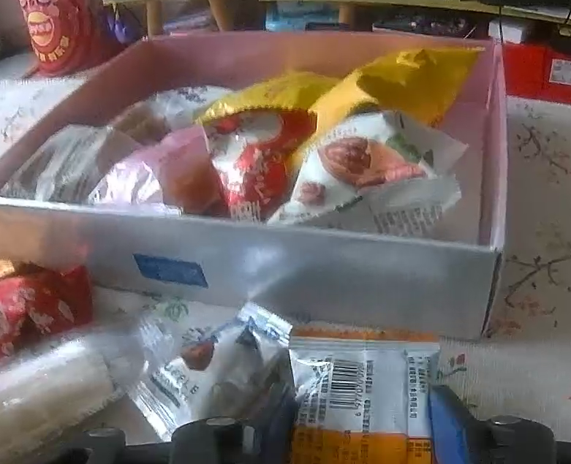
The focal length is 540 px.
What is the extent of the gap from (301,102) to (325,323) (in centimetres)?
12.6

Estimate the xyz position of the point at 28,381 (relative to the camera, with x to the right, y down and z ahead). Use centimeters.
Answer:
(-9.4, 5.1, 17.4)

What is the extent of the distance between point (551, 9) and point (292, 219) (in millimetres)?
845

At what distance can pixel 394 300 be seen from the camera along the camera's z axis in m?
0.186

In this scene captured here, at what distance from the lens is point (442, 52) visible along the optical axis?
26.5 centimetres

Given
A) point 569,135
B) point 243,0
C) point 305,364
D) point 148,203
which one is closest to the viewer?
point 305,364

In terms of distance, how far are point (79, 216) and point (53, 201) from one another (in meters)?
0.037

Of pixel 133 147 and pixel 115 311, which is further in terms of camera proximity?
pixel 133 147

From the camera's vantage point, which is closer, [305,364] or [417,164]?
[305,364]

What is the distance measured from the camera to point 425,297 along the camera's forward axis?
7.10 inches

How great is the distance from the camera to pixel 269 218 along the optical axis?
218mm

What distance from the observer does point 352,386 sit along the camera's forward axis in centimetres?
13.1

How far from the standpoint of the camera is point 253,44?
13.58 inches

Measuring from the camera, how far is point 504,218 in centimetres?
17.1

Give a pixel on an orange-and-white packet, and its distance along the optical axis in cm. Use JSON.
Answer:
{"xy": [362, 409], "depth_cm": 12.5}

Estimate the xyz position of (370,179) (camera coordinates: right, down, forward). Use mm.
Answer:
(31, -19, 196)

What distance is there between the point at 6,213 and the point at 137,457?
0.584 ft

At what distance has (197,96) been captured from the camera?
329mm
